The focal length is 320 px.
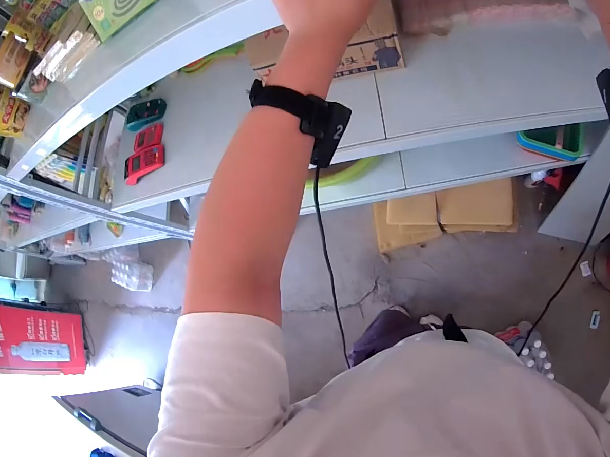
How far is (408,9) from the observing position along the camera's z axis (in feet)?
1.926

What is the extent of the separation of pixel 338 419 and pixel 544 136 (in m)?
0.877

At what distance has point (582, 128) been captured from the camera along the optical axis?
610 millimetres

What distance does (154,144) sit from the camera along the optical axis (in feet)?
2.770

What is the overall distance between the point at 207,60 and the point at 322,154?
74.1cm

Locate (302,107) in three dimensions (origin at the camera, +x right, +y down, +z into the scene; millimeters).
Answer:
(-4, -103, 258)

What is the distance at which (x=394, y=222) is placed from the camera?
129.7 cm

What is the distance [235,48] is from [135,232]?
1070 mm

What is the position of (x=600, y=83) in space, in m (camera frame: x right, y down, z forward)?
(0.332, -0.161, 0.208)

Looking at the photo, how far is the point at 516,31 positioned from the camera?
0.473 metres

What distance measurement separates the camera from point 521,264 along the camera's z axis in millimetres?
1213

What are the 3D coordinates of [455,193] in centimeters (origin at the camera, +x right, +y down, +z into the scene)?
(63.8, -14.3, 123.1)

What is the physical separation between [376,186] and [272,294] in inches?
29.86

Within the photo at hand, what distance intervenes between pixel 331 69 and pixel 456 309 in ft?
4.263

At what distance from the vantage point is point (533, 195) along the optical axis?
45.59 inches

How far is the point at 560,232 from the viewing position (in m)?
1.093

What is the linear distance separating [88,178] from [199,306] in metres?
0.918

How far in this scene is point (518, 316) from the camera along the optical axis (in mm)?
1186
